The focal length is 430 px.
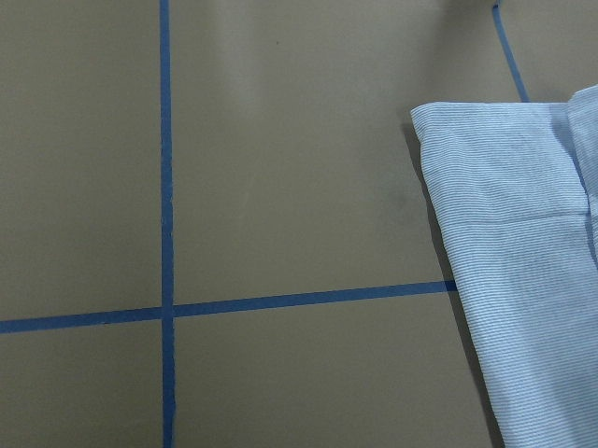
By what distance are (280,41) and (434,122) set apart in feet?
0.613

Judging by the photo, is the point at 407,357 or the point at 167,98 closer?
the point at 407,357

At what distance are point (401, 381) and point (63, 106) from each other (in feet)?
1.301

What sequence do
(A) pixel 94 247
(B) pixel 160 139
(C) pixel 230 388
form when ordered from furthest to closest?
1. (B) pixel 160 139
2. (A) pixel 94 247
3. (C) pixel 230 388

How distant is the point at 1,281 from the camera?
1.148 feet

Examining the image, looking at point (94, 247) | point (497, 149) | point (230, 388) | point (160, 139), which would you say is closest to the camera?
point (230, 388)

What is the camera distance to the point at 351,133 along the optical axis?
1.455ft

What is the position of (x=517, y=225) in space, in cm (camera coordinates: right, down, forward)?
(21.2, -0.1, 42.4)

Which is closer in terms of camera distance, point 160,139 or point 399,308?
point 399,308

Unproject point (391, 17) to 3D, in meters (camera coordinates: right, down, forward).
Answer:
(0.107, -0.245, 0.507)

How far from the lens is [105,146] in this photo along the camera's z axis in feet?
1.323

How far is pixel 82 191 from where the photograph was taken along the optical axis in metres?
0.385

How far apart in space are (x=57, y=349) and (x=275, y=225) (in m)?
0.202

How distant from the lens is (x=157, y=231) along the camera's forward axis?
38.1 centimetres

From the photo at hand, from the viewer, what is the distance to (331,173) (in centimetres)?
42.4

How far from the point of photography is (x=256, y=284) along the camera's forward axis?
0.376 meters

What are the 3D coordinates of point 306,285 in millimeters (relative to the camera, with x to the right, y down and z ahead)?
(6, 51, 381)

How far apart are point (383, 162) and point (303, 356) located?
20.4 centimetres

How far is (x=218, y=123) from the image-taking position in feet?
1.403

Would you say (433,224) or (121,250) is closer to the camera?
(121,250)

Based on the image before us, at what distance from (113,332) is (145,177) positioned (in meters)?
0.139

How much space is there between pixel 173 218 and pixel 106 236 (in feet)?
0.187

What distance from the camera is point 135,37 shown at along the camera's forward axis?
1.479 feet
